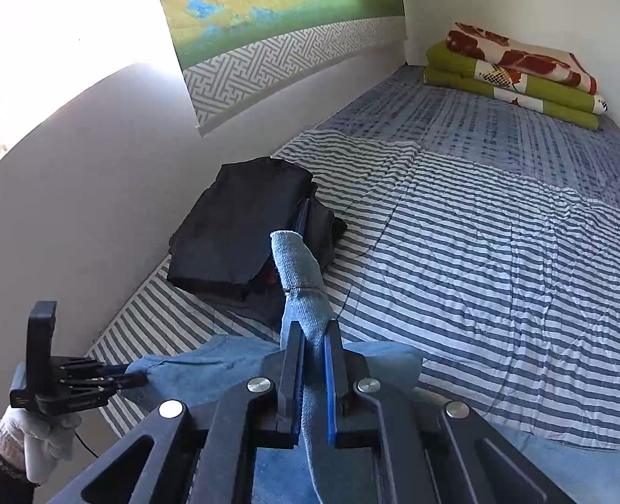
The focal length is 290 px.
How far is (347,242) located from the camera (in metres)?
0.509

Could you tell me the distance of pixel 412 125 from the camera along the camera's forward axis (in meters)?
0.813

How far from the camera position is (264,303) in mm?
397

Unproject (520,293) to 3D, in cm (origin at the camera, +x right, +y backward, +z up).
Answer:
(33.2, -36.0, -6.5)

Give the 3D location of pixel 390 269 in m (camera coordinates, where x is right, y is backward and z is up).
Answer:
(0.129, -0.448, -0.027)

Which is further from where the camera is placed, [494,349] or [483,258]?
[483,258]

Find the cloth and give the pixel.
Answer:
[201,365]

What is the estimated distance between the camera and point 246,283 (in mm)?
362

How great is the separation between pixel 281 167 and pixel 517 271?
0.449 metres

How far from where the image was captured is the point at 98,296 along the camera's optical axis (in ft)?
1.507

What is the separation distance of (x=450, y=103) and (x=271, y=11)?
2.565 feet

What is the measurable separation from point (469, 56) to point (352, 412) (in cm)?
142.2

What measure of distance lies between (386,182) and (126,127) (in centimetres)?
54.9

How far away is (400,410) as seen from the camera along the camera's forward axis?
0.063 metres

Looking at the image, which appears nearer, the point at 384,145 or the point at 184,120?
the point at 184,120

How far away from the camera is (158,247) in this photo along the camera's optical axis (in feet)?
1.842

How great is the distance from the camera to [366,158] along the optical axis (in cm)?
70.4
